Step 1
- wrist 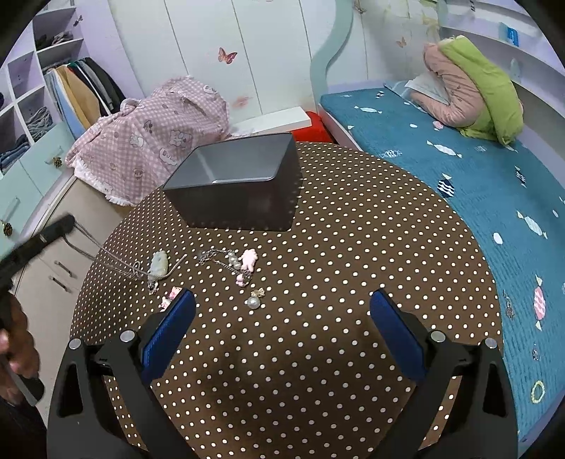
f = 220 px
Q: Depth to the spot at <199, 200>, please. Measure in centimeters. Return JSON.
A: {"estimate_cm": 22.3}
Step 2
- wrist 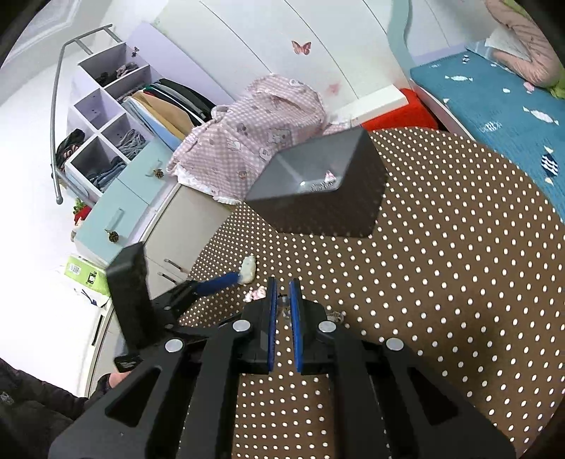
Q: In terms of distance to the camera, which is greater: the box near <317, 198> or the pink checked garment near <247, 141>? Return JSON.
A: {"estimate": "pink checked garment"}
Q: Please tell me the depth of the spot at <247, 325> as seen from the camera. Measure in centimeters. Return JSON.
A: {"estimate_cm": 7.9}
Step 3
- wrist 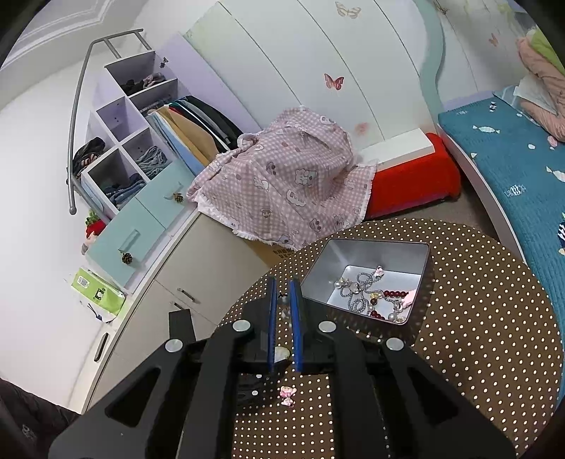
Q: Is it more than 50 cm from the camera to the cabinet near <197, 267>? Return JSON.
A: {"estimate": true}
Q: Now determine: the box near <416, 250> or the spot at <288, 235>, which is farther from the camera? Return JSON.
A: {"estimate": "spot at <288, 235>"}
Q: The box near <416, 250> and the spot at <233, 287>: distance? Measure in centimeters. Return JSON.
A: {"estimate_cm": 104.6}
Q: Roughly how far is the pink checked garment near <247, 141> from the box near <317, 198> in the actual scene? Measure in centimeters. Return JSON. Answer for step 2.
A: {"estimate_cm": 73.9}
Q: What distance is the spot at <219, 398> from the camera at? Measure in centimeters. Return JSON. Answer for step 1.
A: {"estimate_cm": 13.3}
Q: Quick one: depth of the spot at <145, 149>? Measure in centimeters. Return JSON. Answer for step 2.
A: {"estimate_cm": 99.0}
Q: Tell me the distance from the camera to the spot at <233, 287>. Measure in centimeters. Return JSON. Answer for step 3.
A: {"estimate_cm": 112.6}
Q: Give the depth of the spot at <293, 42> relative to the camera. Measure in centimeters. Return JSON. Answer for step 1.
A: {"estimate_cm": 99.0}
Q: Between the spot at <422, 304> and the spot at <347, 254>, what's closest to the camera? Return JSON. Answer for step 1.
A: {"estimate": "spot at <422, 304>"}
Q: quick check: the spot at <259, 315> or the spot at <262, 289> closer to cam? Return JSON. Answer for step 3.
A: {"estimate": "spot at <259, 315>"}
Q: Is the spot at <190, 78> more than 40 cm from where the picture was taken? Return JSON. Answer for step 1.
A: {"estimate": true}
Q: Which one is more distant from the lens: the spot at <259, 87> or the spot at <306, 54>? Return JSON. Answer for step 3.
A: {"estimate": "spot at <259, 87>"}
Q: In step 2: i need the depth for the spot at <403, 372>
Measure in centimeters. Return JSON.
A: {"estimate_cm": 4.9}
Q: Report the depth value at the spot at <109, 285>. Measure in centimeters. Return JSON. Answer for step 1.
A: {"estimate_cm": 23.9}
